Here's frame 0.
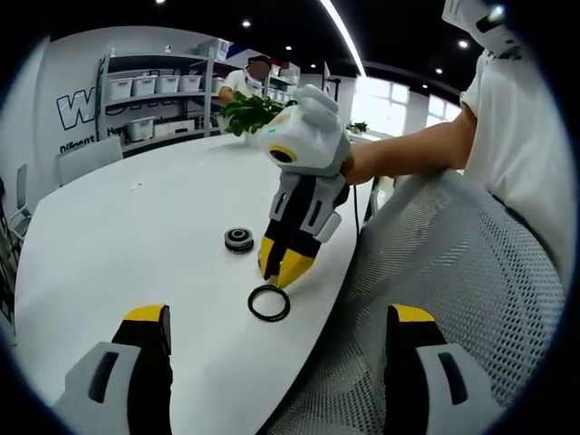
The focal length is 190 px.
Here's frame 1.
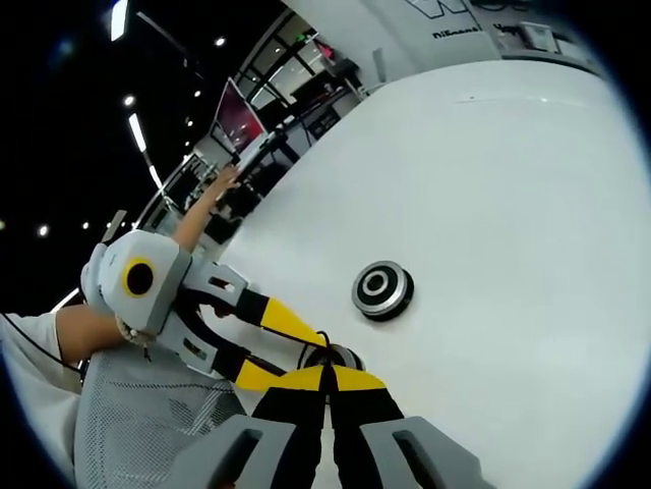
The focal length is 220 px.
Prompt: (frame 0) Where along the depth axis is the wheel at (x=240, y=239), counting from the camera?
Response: 266 mm

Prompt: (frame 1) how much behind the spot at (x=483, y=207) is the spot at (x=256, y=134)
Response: 421 mm

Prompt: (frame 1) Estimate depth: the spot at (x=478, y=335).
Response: 98 mm

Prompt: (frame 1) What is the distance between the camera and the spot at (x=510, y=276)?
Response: 102 mm

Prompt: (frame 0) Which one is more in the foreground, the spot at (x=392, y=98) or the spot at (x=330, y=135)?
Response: The spot at (x=330, y=135)

